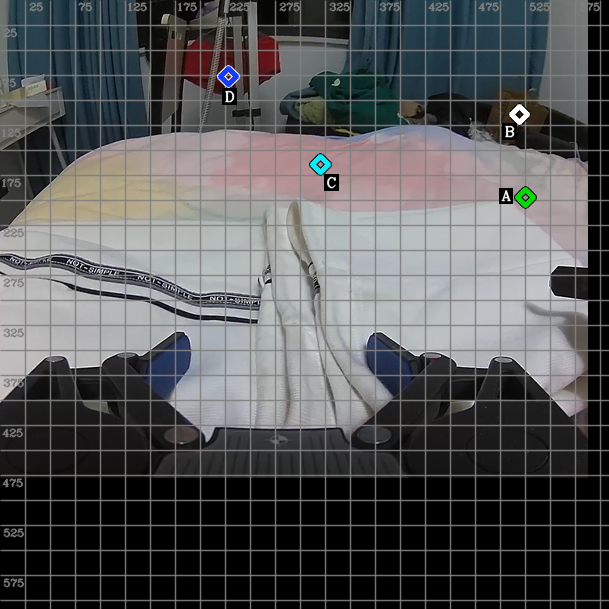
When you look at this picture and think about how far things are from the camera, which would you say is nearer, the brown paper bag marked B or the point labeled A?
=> The point labeled A
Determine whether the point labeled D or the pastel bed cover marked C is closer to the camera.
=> The pastel bed cover marked C
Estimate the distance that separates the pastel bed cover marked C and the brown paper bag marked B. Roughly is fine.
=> 164 centimeters
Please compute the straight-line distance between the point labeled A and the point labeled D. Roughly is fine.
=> 114 centimeters
